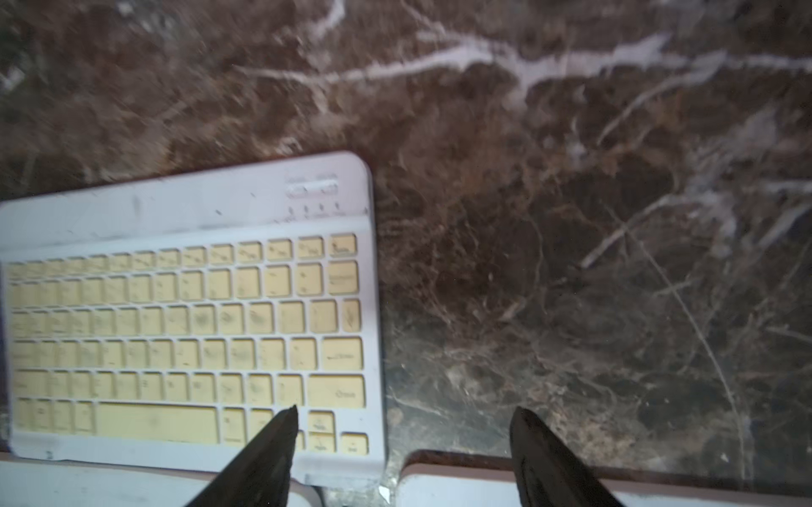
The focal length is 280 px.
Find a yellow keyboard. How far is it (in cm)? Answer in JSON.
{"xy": [167, 339], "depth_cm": 15.2}
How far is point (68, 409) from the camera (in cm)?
16.4
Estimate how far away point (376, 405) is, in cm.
13.3
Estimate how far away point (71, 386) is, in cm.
16.4
